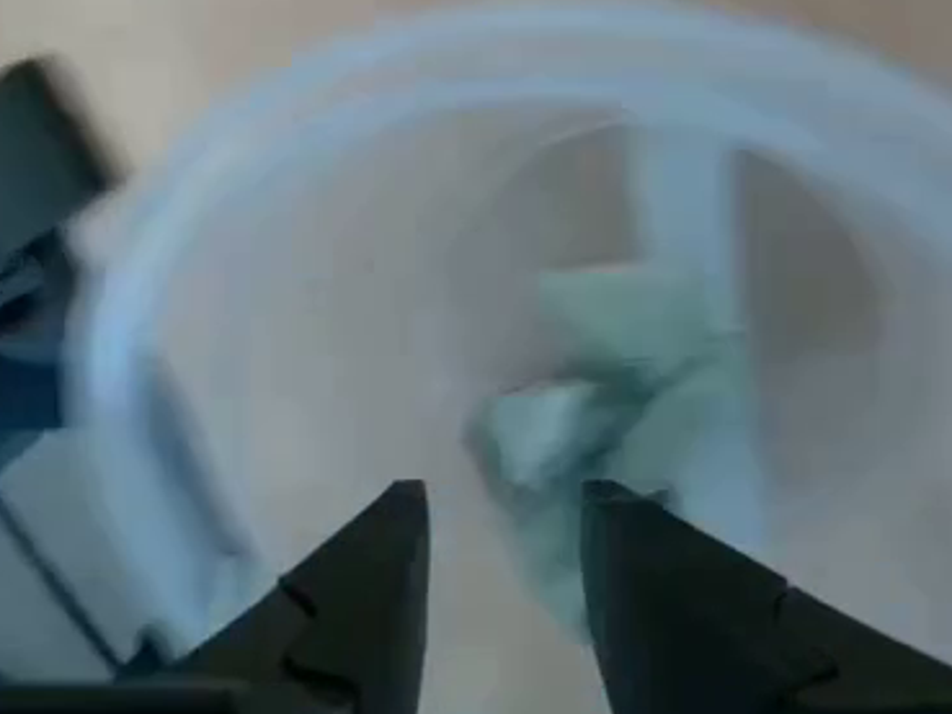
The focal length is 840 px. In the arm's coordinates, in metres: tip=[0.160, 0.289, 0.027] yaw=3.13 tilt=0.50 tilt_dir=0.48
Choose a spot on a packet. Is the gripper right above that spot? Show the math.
Packet: at (607, 418)
Spot straight below the gripper: (567, 398)
Gap right in the picture ≈ 0.006 m
Gap up in the picture ≈ -0.003 m
Picture right, in the arm's axes = (cos(yaw), sin(yaw)) = (cos(3.13), sin(3.13)) = (-1.000, 0.012)
Picture up, in the arm's axes = (-sin(yaw), cos(yaw)) = (-0.012, -1.000)
Move = gap right × picture right + gap up × picture up = 0.006 × (-1.000, 0.012) + (-0.003) × (-0.012, -1.000) = (-0.006, 0.003) m
New position = tip + move = (0.160, 0.289) + (-0.006, 0.003) = (0.154, 0.292) m
Length of the move = √((-0.006)² + 0.003²) = 0.007 m
Lined up (within 0.02 m)? 0.007 < 0.02, so yes
